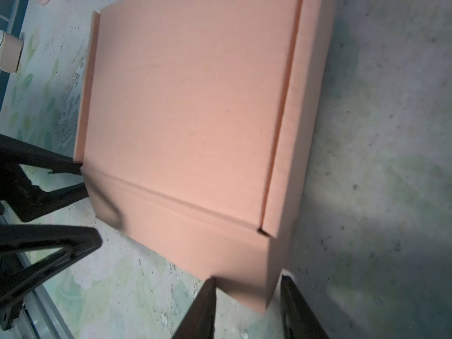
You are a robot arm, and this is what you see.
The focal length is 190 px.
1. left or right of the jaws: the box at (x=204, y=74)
left
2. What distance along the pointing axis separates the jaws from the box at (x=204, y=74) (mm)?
about 34 millimeters
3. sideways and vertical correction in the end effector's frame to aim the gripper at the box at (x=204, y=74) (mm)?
left by 17 millimeters, up by 87 millimeters
